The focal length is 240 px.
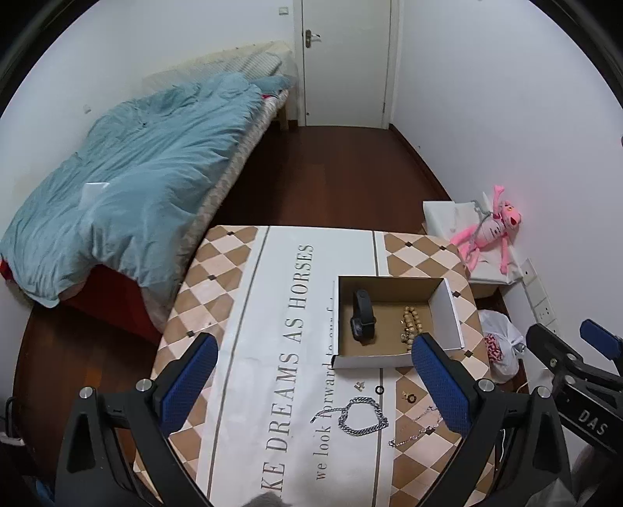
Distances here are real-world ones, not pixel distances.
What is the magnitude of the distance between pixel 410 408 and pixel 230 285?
363 mm

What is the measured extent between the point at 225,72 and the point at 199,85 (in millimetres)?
231

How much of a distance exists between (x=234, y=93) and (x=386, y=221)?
1.128 metres

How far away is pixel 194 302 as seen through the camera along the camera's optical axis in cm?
39.3

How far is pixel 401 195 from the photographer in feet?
4.409

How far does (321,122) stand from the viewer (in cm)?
210.4

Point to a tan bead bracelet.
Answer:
(410, 323)

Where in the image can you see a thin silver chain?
(416,431)

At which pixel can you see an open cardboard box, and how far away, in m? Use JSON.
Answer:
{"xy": [451, 312], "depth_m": 0.302}

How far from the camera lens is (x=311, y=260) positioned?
1.485ft

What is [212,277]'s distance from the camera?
1.402ft

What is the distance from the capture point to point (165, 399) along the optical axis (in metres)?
0.061

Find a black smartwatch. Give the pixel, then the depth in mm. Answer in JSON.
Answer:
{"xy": [361, 316], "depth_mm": 324}

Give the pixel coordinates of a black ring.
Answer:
(379, 389)

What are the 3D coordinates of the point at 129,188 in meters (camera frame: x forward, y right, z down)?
(0.376, -0.390, -0.162)

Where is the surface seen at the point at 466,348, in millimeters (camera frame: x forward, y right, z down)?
(327, 260, 141)

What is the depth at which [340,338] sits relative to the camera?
0.350 metres

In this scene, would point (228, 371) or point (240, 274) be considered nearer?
point (228, 371)

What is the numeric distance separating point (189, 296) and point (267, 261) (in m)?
0.164

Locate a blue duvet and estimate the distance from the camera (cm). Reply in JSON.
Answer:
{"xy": [136, 175], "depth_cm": 40.0}

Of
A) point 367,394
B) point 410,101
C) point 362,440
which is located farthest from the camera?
point 410,101

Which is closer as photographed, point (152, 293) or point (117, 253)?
point (117, 253)

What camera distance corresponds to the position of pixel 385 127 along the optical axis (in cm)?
211.2
